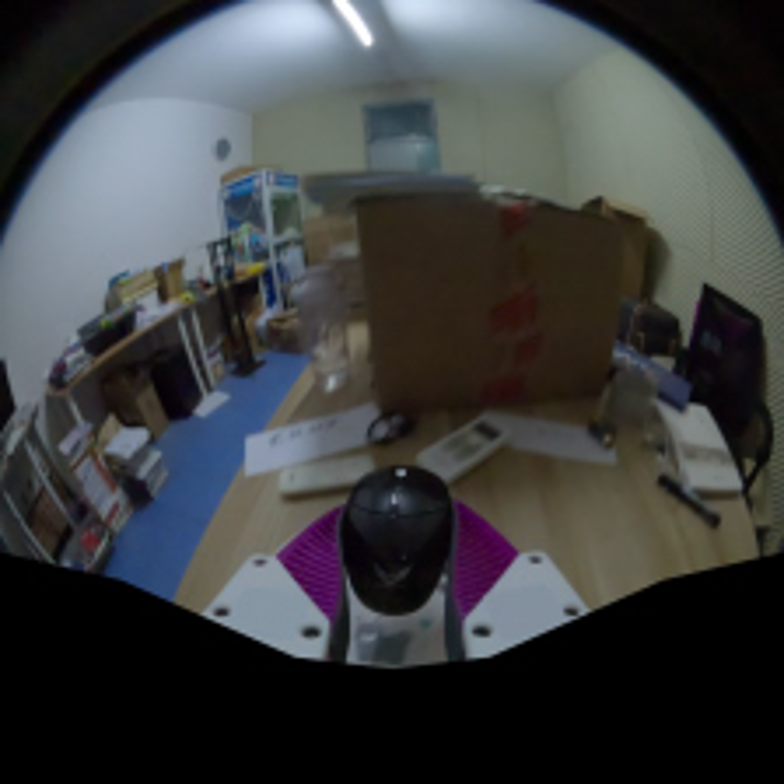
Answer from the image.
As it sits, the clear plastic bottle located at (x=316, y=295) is 20.6 centimetres tall.
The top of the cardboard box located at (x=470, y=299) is 30.1 centimetres above the table.
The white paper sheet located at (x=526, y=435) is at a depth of 40.9 centimetres.
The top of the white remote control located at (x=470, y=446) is 1.9 centimetres above the table.
